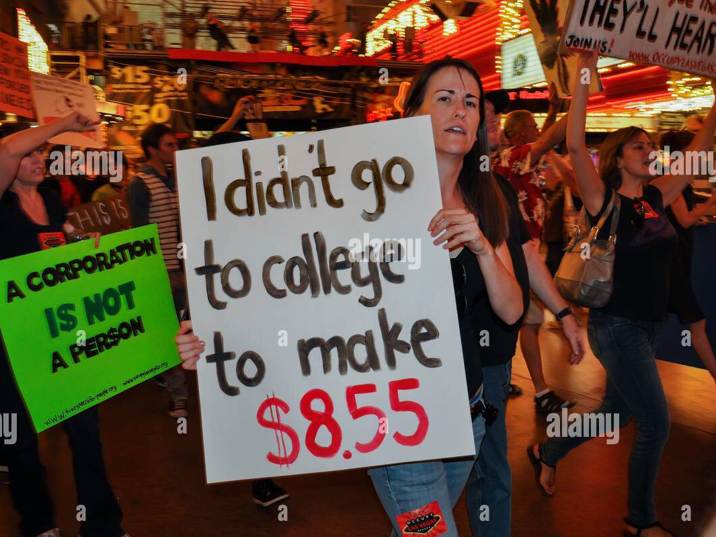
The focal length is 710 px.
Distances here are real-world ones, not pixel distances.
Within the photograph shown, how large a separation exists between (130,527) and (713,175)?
14.6 ft

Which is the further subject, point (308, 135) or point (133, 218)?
point (133, 218)

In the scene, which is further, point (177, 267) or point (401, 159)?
point (177, 267)

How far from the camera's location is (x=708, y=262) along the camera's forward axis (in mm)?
6044

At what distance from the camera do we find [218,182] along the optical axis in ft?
7.22

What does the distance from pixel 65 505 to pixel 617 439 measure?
150 inches

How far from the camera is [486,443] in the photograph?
2870 mm

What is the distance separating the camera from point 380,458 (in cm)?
208

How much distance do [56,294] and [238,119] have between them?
3.46 metres

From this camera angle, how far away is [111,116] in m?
14.1

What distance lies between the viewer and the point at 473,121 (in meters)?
2.34

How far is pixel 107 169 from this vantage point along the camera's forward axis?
25.6 ft

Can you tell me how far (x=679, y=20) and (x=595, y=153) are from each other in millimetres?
17853

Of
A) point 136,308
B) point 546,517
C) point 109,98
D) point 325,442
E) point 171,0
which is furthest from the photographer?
point 171,0

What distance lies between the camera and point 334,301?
2.14 meters

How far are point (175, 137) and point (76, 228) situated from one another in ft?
8.51

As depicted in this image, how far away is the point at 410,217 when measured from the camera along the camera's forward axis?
6.93ft

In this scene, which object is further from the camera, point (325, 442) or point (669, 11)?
point (669, 11)

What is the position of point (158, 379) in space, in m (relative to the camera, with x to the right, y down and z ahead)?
(-1.97, 1.09, 7.04)

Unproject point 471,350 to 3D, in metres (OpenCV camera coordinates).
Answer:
(0.37, 0.27, 2.31)

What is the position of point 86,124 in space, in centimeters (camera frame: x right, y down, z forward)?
(-123, -65, 327)

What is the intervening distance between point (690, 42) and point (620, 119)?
17.0 m

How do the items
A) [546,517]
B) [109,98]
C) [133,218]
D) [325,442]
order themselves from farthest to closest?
[109,98] → [133,218] → [546,517] → [325,442]
